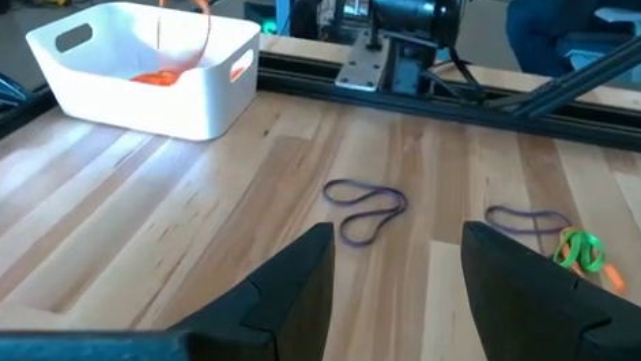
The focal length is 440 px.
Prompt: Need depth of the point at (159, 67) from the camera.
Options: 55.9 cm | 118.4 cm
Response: 55.9 cm

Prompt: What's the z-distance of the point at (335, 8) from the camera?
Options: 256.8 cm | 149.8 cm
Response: 256.8 cm

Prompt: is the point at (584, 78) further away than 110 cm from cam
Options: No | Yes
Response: No

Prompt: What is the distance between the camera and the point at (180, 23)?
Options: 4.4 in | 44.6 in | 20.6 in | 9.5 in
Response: 20.6 in

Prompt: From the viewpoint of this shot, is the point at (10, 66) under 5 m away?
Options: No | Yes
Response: Yes

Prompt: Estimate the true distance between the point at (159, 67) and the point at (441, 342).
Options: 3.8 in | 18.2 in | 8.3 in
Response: 18.2 in

